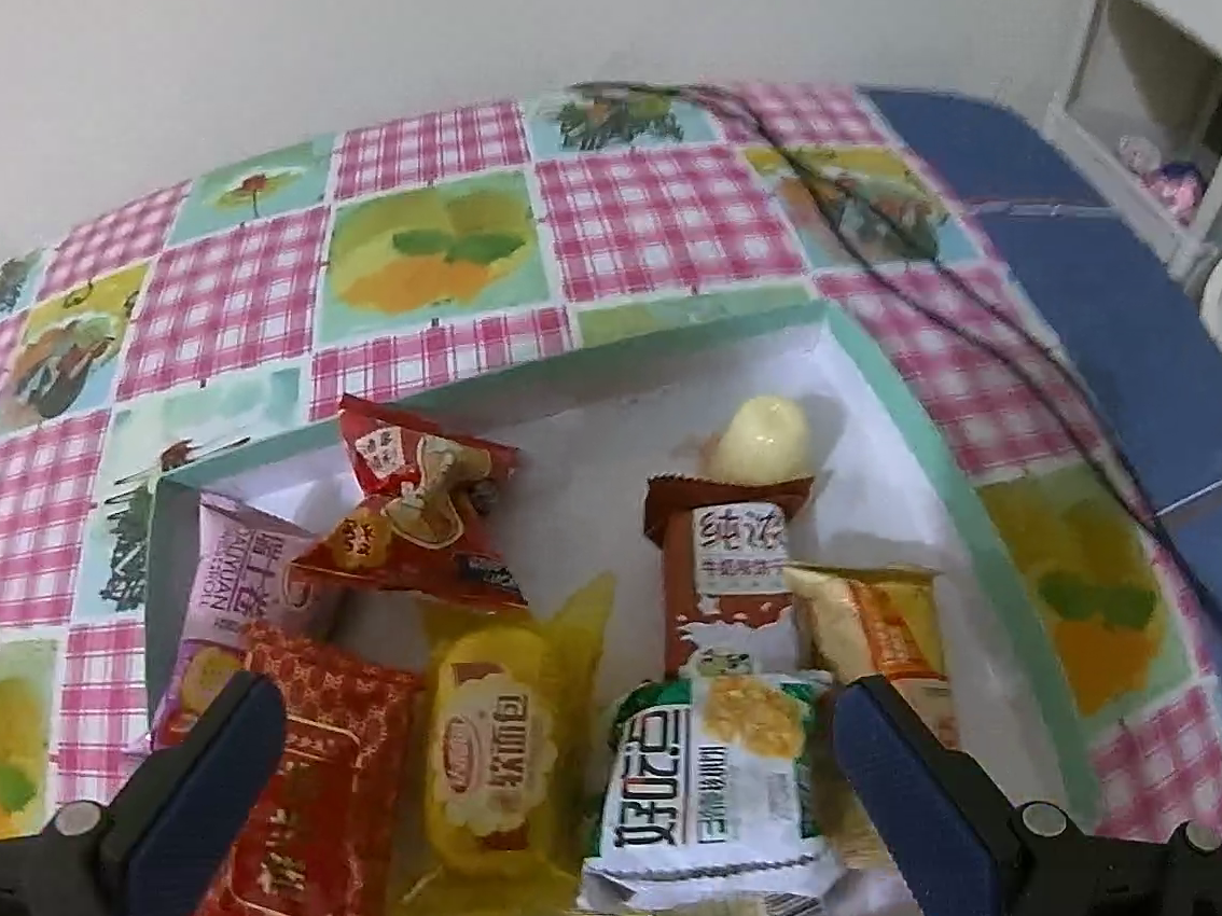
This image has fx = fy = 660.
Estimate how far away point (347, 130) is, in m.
0.407
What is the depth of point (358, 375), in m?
0.292
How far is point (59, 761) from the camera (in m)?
0.204
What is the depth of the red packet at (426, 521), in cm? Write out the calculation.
Real size ≈ 5.2 cm
Opposite edges: (407, 590), (451, 433)
Apparent size = √((451 - 407)² + (590 - 433)²) = 163 px
Depth = focal length · real size / apparent size = 660 · 5.2 / 163 = 21.1 cm
